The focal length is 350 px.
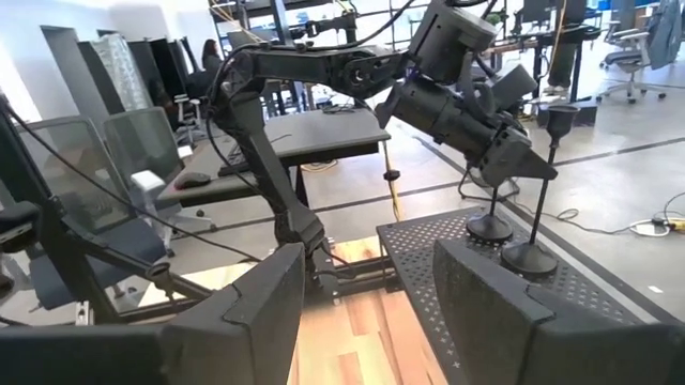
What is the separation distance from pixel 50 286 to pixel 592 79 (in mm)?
6068

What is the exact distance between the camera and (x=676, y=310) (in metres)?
1.499

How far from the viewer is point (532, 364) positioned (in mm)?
62

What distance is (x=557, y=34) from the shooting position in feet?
12.229

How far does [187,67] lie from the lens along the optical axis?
482.2 cm

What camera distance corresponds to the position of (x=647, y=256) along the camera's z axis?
71.84 inches

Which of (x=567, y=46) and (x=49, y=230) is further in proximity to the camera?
(x=567, y=46)

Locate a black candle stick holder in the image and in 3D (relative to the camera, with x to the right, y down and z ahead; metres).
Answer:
(528, 258), at (0.248, 0.084, 0.453)

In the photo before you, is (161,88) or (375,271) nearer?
(375,271)

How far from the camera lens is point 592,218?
2.201 meters

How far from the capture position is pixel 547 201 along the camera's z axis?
2.481 m

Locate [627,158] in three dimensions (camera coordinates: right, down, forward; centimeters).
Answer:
(240.9, -29.5, 287.1)

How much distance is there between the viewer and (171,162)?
2600mm

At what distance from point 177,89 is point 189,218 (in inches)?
107.49

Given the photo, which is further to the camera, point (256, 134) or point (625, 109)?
point (625, 109)

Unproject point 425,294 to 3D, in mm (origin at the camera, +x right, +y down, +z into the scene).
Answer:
(110, 128, 442)

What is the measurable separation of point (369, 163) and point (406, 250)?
3276mm

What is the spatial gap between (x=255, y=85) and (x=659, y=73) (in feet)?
21.049
